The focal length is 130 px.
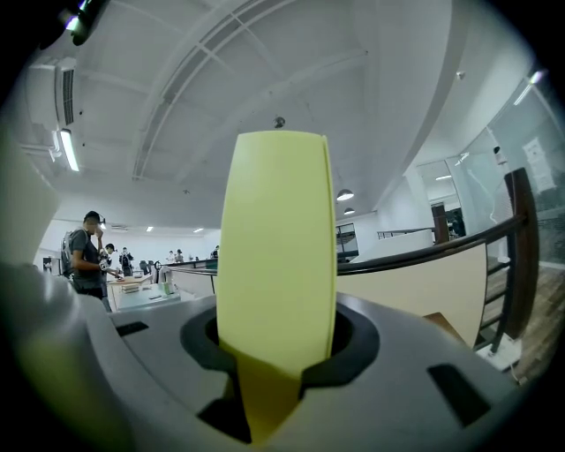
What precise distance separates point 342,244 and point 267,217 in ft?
23.526

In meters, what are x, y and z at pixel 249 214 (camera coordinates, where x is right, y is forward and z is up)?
(-0.020, 0.076, 0.005)

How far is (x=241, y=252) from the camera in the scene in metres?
0.073

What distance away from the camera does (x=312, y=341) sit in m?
0.062

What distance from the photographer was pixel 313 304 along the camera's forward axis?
0.067 meters

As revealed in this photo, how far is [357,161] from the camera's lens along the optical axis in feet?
11.708

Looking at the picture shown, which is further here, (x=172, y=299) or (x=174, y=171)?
(x=174, y=171)

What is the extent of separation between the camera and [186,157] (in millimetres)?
2561

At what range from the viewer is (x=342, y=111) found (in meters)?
2.007

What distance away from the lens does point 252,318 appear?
0.216ft

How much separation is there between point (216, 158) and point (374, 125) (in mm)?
3617

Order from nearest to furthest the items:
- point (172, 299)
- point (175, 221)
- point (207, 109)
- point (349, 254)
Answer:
point (172, 299) → point (207, 109) → point (175, 221) → point (349, 254)

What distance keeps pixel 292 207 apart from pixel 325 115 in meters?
3.018

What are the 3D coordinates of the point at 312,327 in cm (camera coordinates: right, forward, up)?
(1.6, 6.4, -6.0)

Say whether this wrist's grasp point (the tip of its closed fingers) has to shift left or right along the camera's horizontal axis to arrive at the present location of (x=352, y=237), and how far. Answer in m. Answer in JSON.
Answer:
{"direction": "right", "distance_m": 3.451}

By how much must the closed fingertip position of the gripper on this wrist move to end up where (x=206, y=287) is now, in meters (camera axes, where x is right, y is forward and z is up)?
(-0.721, 0.968, -0.544)

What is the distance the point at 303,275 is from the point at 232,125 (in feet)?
9.789

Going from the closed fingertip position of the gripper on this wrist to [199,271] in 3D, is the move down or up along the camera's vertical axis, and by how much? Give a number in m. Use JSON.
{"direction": "down", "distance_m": 0.417}

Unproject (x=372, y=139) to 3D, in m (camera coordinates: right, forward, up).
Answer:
(2.104, 2.542, 2.002)

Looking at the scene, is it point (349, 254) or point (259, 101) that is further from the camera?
point (349, 254)

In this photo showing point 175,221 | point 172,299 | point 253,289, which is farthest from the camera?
point 175,221

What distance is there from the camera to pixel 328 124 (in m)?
2.332

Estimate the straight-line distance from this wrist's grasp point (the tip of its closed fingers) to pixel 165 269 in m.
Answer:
2.379

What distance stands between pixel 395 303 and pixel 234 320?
2.242ft

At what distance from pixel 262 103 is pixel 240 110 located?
40.4 cm

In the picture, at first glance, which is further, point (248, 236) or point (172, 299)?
point (172, 299)

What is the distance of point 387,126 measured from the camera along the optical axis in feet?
5.227
